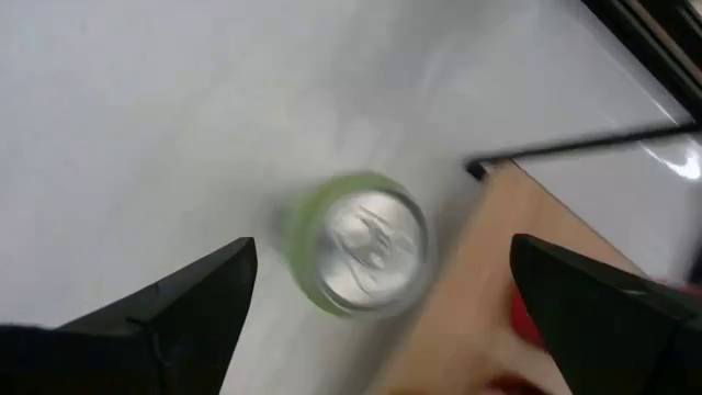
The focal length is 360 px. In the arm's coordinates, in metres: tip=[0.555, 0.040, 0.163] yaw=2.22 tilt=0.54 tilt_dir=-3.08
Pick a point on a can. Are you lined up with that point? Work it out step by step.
Can: at (357, 234)
Going straight down, the gripper lands at: (344, 250)
Offset right in the image ≈ 0.005 m
Offset up in the image ≈ 0.006 m
Image right, in the arm's axes = (cos(yaw), sin(yaw)) = (cos(2.22), sin(2.22)) = (-0.605, 0.797)
Image up, in the arm's axes = (-sin(yaw), cos(yaw)) = (-0.797, -0.605)
Move = offset right * image right + offset up * image up = 0.005 * (-0.605, 0.797) + 0.006 * (-0.797, -0.605) = (-0.008, 0.000) m
Target = tip + move = (0.555, 0.040) + (-0.008, 0.000) = (0.547, 0.040) m
Distance to move = sqrt((-0.008)^2 + 0.000^2) = 0.008 m
Lined up (within 0.02 m)? 0.008 < 0.02, so yes
